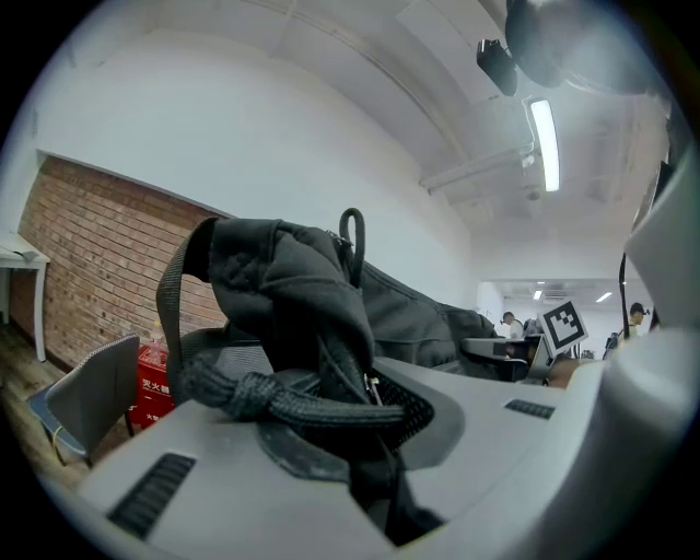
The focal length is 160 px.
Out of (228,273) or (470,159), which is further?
(470,159)

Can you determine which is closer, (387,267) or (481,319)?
(481,319)

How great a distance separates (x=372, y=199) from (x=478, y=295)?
2585 mm

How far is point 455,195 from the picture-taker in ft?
6.257

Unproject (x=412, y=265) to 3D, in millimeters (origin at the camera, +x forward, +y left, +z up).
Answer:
(1559, -629, 115)

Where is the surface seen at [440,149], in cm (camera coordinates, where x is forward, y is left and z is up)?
(139.4, -99.4, 139.2)

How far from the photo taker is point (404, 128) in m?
1.294

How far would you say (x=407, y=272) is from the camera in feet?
4.989

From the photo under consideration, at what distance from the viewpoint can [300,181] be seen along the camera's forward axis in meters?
0.953

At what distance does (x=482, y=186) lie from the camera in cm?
160.3

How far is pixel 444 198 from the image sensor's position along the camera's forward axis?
194.6 cm

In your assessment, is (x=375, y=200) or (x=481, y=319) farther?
(x=375, y=200)

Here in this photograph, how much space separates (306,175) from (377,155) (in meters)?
0.768

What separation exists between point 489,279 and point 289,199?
2.976m

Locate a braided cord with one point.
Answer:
(275,399)

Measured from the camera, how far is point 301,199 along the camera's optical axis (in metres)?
0.965

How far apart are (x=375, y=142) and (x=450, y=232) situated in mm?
1489

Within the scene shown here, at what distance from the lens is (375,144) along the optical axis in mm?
1285
